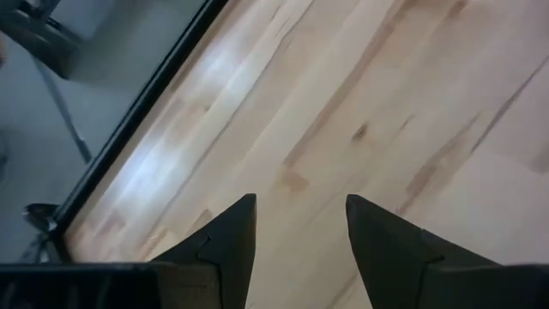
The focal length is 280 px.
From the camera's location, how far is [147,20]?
2082 millimetres

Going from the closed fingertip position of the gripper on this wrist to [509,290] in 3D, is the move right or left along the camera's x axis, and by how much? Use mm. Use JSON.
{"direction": "right", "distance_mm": 24}

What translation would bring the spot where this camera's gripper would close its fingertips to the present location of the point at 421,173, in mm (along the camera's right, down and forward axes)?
(111, -5, 121)

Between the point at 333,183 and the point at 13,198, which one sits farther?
the point at 13,198

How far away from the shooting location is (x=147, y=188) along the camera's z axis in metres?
0.369

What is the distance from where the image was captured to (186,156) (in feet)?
1.156

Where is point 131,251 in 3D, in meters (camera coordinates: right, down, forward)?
(-0.186, 0.120, 0.352)

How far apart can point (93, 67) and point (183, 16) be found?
3.146ft

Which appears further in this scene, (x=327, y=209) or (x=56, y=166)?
(x=56, y=166)

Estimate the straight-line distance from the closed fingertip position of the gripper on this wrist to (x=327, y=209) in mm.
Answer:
156

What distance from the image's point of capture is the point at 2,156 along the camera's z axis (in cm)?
252.0

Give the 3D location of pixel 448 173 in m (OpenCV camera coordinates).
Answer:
(0.138, 0.013, 0.222)

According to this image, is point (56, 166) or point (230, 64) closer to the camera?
point (230, 64)

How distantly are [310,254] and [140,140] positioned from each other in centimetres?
29.3

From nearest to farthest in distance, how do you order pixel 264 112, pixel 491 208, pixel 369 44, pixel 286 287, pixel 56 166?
pixel 491 208 < pixel 286 287 < pixel 369 44 < pixel 264 112 < pixel 56 166

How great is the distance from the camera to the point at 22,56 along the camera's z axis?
2901 mm

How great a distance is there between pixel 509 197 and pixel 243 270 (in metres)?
0.216

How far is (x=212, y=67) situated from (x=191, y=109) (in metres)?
0.063

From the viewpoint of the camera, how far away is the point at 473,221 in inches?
8.14

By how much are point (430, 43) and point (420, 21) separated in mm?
27

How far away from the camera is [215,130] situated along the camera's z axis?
34.3cm

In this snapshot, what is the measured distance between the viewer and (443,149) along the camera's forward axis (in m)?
0.228

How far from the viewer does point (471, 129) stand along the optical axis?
223 mm

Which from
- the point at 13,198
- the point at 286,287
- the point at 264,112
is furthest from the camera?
the point at 13,198

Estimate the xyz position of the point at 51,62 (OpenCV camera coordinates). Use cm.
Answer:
(-202.1, -84.8, 245.8)

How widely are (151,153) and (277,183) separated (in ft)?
0.660

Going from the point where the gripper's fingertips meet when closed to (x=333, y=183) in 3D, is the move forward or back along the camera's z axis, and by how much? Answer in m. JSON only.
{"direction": "forward", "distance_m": 0.152}
